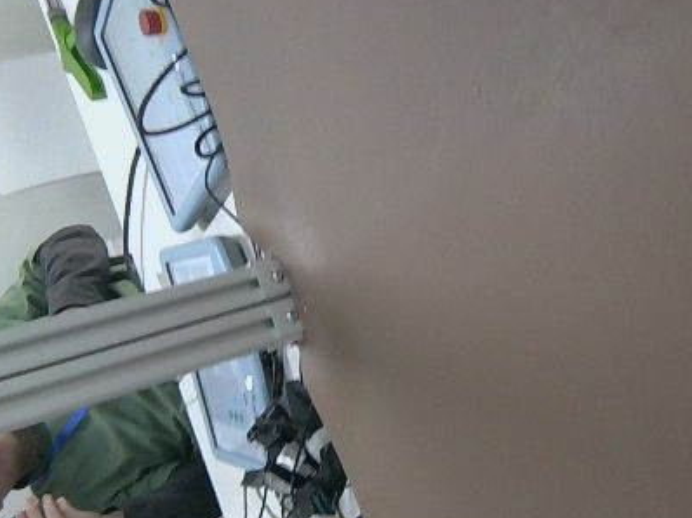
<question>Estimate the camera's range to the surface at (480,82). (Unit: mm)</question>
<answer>414 millimetres</answer>
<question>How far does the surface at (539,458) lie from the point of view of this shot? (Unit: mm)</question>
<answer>441 millimetres</answer>
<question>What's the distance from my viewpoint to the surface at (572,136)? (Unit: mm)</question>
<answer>369 millimetres</answer>
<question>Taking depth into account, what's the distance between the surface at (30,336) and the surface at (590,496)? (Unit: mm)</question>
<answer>376 millimetres</answer>
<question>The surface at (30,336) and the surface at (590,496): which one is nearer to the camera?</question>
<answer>the surface at (590,496)</answer>
